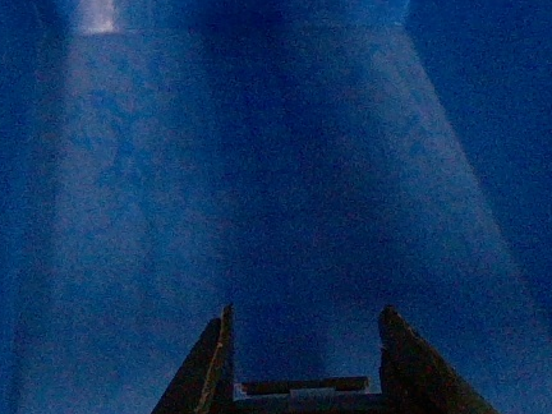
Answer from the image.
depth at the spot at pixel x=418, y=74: 43.6 cm
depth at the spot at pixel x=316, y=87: 41.5 cm
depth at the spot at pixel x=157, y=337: 28.9 cm
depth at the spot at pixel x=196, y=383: 7.7 cm
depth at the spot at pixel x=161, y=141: 36.9 cm
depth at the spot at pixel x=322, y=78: 42.1 cm
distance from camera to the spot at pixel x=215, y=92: 40.1 cm
